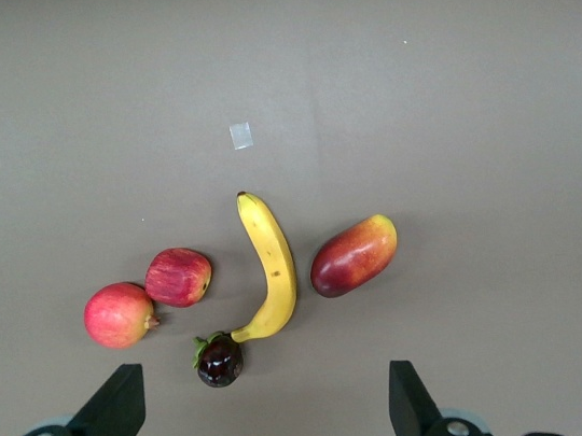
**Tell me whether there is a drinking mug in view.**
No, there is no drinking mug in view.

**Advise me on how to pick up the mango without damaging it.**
Grip the mango gently around its middle and lift it without squeezing hard, so it doesn't bruise.

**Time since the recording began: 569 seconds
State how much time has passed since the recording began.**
569 seconds have passed since the recording began.

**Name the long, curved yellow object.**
It is a banana.

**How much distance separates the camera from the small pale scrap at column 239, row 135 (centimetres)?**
52.1cm

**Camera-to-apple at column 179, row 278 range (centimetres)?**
48.4cm

